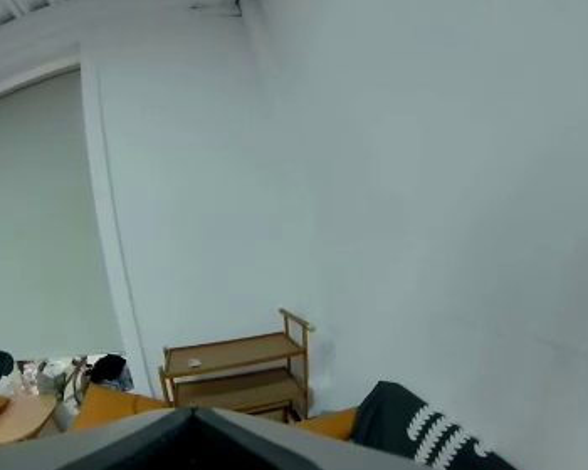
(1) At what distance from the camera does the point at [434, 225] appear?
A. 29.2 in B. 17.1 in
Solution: A
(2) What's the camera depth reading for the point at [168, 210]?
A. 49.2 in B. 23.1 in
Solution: A
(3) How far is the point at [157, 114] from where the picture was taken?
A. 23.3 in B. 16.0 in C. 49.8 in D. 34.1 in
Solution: C
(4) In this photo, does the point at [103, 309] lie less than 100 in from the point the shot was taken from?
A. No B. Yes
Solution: B
